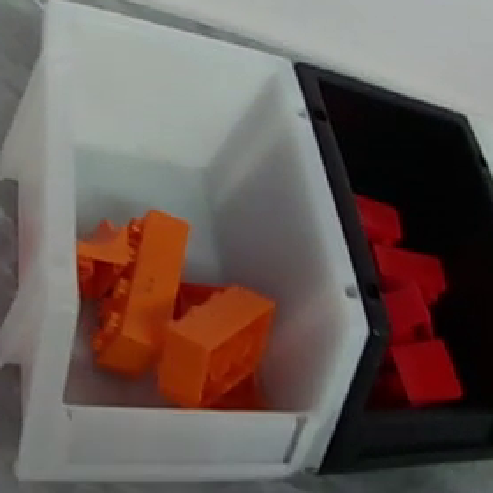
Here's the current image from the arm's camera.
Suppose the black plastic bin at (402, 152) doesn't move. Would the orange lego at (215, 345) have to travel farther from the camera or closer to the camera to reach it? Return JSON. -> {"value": "farther"}
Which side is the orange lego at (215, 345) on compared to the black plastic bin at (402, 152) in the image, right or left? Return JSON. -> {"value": "left"}
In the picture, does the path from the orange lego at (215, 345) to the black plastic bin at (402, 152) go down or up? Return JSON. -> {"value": "up"}
